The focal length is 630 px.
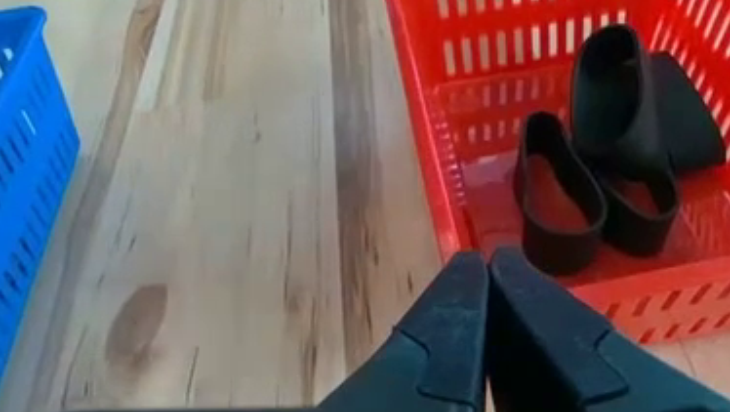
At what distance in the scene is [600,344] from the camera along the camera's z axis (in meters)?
0.069

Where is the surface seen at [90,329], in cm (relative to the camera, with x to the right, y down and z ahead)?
(-8.6, 3.8, 21.2)

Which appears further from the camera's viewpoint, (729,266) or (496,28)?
(496,28)

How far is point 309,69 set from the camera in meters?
0.281

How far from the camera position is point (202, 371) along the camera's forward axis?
19.5 centimetres

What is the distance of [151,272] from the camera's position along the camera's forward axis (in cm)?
22.3

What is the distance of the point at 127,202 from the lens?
246 millimetres

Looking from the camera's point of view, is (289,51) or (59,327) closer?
(59,327)

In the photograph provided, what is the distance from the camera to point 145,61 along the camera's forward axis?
30.6 centimetres

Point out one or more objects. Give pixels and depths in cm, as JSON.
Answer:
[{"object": "red basket", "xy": [664, 135], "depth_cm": 18.6}]

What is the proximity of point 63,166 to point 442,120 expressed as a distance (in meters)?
0.144

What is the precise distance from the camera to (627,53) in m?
0.197

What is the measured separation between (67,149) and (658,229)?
0.706 ft

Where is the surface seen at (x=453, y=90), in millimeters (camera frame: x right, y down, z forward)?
(36, -46, 249)

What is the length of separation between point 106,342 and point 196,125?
3.83 inches

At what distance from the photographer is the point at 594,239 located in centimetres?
17.9

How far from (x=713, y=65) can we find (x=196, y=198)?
189mm
